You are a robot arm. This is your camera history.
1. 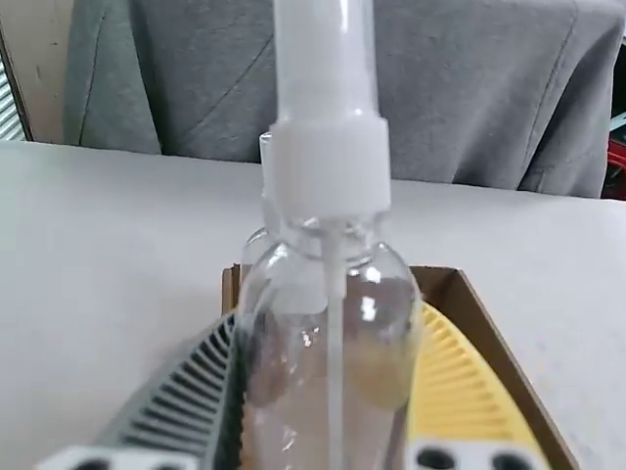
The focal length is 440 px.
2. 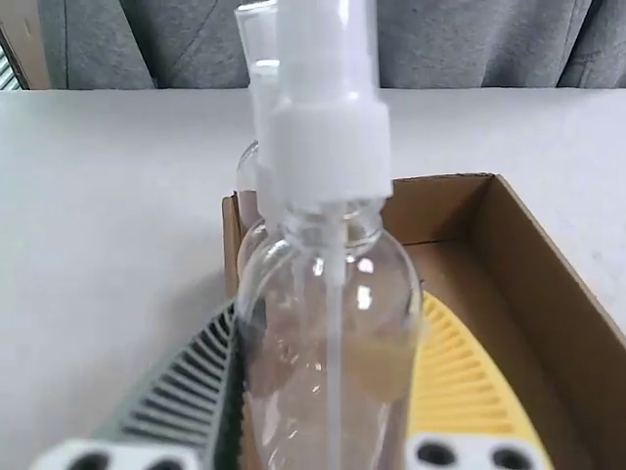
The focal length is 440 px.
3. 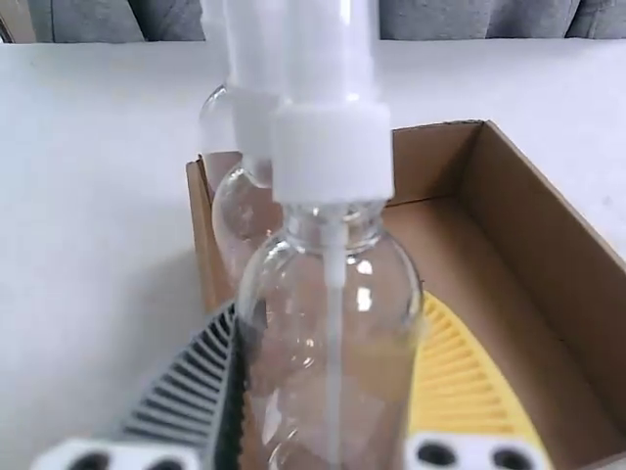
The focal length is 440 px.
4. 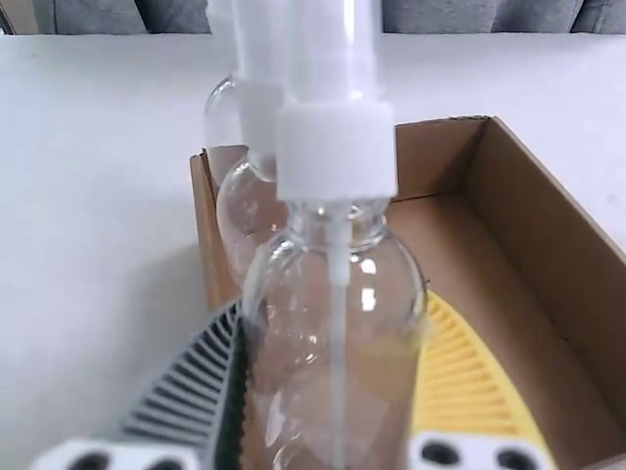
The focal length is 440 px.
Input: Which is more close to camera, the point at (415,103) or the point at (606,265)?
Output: point at (606,265)
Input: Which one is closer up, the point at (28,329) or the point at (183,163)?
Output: point at (28,329)
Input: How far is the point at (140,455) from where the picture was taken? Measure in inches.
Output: 2.9
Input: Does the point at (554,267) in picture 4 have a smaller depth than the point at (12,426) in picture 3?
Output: no
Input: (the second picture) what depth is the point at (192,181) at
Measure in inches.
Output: 15.1
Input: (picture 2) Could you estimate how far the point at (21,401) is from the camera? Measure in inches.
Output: 9.3
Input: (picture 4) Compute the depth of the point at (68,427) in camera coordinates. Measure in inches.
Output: 7.9
